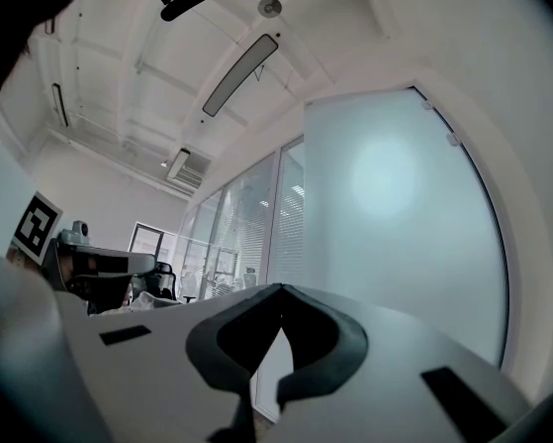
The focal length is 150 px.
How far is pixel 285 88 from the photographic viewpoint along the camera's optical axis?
1513 millimetres

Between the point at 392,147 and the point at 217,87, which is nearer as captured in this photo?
the point at 392,147

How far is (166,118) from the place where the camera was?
7.636ft

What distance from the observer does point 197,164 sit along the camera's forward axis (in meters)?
3.801

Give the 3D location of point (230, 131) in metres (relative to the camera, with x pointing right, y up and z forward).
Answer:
(-1.004, 1.871, 2.761)

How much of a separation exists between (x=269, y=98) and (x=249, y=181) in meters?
1.617

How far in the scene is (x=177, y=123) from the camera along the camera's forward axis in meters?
2.478

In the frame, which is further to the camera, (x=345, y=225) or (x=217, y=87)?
(x=217, y=87)

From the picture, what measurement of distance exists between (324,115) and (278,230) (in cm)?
91.9

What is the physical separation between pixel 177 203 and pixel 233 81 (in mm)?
3894

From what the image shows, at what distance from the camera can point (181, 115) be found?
90.85 inches

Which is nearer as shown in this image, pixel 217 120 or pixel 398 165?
pixel 398 165

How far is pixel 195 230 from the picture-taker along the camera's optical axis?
2750mm

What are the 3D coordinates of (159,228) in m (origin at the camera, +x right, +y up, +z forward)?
(-3.293, -0.249, 3.681)

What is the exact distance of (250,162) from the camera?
1.881 meters

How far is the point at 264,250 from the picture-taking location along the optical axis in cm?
117.5

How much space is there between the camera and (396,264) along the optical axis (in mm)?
565

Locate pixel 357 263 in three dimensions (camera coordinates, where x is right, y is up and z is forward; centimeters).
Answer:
(41.3, -22.0, 69.9)

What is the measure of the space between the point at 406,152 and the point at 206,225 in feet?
8.605

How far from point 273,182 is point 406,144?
3.576 ft

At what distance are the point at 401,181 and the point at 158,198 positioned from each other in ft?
16.653

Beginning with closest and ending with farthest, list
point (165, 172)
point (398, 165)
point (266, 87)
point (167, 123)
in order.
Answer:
point (398, 165)
point (266, 87)
point (167, 123)
point (165, 172)

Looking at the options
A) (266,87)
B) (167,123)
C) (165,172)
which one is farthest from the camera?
(165,172)
